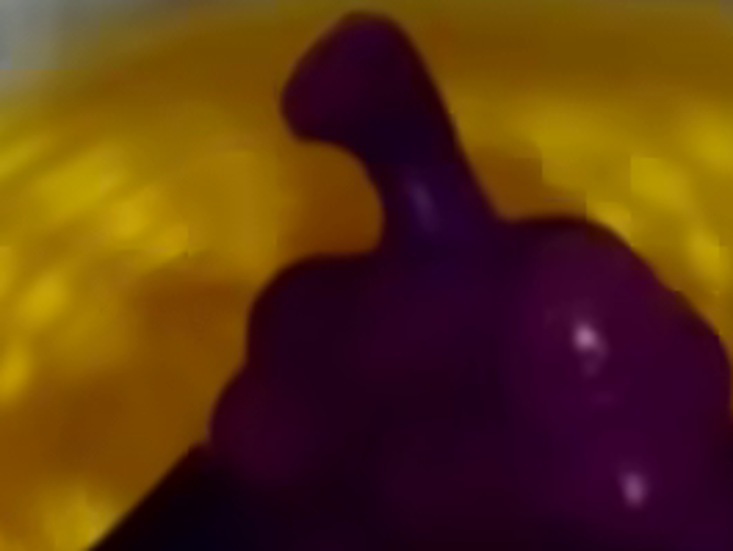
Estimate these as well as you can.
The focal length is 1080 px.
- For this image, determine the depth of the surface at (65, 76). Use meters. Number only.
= 0.215
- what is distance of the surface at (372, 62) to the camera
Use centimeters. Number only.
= 10.1
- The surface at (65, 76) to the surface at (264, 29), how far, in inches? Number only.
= 1.7
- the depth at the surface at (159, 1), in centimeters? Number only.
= 21.4
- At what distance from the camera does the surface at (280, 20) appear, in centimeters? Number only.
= 21.3
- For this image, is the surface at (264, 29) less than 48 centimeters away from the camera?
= Yes
